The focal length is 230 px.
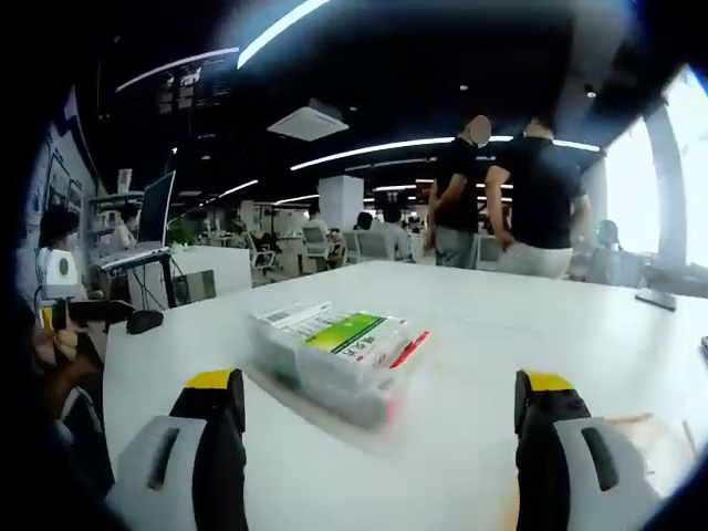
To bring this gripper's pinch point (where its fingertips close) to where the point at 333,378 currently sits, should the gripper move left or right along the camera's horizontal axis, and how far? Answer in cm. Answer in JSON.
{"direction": "left", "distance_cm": 5.4}

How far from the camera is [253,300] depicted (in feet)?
1.76

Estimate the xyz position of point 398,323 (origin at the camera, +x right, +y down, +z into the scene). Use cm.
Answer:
(2.5, 6.7, 28.3)

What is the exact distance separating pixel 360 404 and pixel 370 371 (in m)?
0.03

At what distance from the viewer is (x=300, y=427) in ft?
0.58

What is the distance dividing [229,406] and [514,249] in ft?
3.97

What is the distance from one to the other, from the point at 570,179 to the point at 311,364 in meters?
1.31

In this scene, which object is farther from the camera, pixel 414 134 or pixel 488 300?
pixel 414 134

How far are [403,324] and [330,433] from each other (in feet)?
0.50

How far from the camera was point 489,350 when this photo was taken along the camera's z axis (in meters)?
0.32

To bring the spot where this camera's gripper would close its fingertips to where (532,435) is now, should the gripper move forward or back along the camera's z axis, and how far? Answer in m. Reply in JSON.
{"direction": "back", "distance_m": 0.077}

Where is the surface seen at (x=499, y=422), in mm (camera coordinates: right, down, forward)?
(121, 153, 174)

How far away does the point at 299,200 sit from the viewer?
4.76 metres

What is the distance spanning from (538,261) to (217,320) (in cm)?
126.5

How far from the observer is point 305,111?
2454mm

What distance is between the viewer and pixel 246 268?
1864 mm

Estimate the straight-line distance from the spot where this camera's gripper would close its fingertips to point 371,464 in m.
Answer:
0.10

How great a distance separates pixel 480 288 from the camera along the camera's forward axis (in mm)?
692

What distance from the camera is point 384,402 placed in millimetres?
180

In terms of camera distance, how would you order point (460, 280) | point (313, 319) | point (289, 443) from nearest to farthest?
point (289, 443) → point (313, 319) → point (460, 280)

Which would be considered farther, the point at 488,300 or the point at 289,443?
the point at 488,300

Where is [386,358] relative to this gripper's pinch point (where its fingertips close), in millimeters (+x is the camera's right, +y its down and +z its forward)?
(-3, 37, 102)

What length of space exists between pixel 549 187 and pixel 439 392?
111.3 centimetres

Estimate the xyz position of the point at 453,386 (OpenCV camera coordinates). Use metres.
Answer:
(0.089, 0.140, 0.244)

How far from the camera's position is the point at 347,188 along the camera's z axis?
4901 mm

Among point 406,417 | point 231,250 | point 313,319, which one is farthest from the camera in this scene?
point 231,250

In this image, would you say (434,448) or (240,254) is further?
(240,254)
